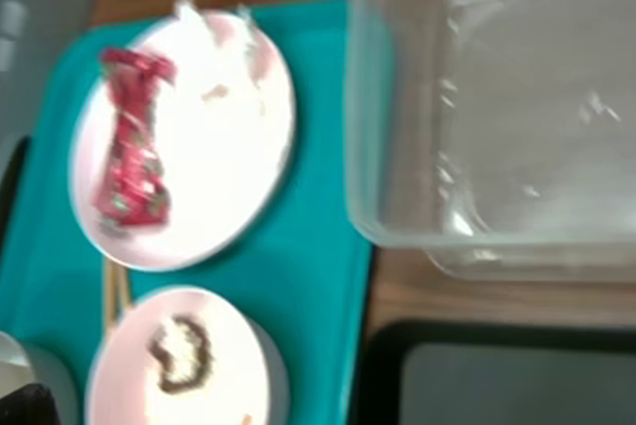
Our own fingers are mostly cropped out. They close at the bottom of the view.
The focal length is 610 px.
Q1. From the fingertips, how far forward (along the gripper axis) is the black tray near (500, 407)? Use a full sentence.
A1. The approach depth from the fingertips to the black tray is about 16.1 cm.

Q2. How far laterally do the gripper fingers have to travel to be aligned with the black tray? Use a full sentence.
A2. The side offset from the fingertips to the black tray works out to 7.5 cm to the right.

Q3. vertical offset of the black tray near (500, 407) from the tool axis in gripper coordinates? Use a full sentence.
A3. In the tool frame, the vertical correction needed to align with the black tray near (500, 407) is 15.1 cm down.

